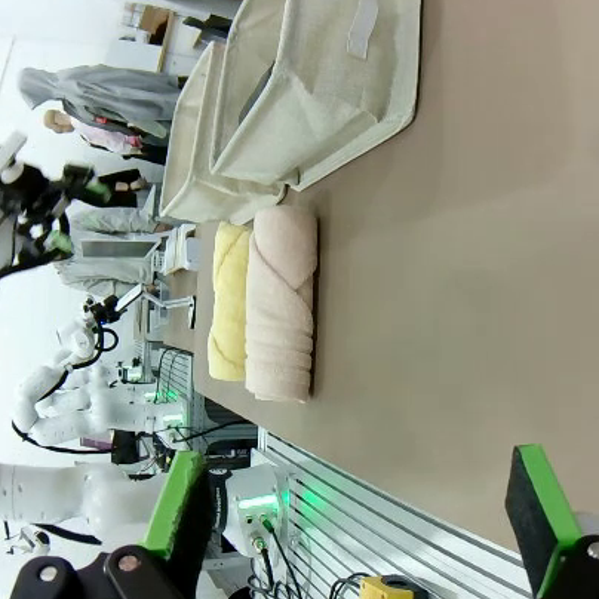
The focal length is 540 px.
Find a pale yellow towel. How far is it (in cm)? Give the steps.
Pixel: (230, 254)
Endpoints: (225, 380), (231, 224)
Apparent span = √((231 − 225)² + (380 − 224)²) = 156 px
Real span ≈ 21.4 cm
Depth = focal length × real span / apparent span = 540 × 21.4 / 156 = 74.1 cm
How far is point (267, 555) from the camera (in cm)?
98.6
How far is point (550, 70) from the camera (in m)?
0.305
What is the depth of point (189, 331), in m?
2.264
